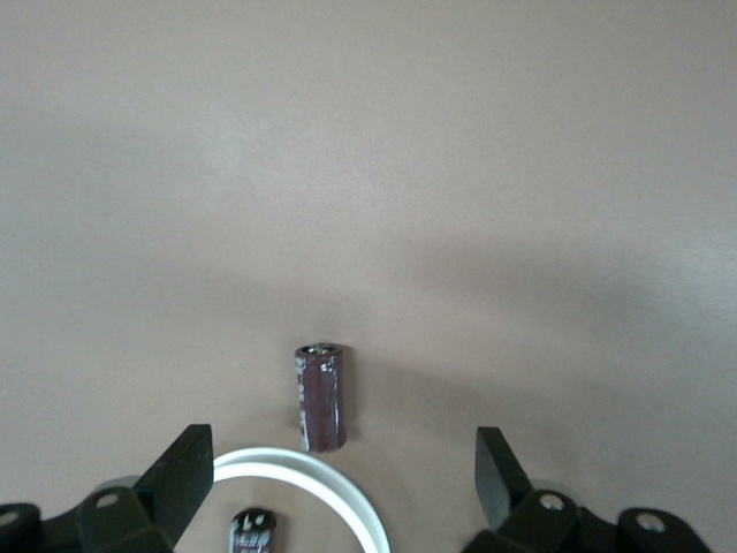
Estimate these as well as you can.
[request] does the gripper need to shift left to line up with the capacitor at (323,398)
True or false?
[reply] True.
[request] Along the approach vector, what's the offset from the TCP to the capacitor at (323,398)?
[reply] About 10.0 centimeters, forward only.
